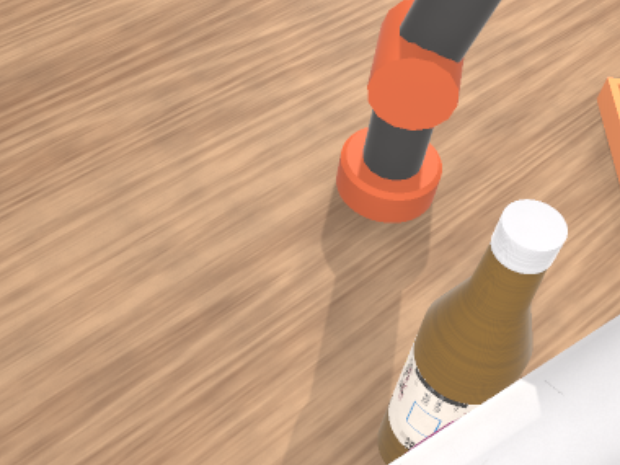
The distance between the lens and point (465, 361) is 0.43 m.
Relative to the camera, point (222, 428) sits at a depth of 0.55 m.
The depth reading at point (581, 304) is 0.65 m.
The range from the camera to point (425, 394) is 0.47 m.
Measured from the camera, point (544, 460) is 0.27 m away.
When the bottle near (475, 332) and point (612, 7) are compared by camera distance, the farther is point (612, 7).
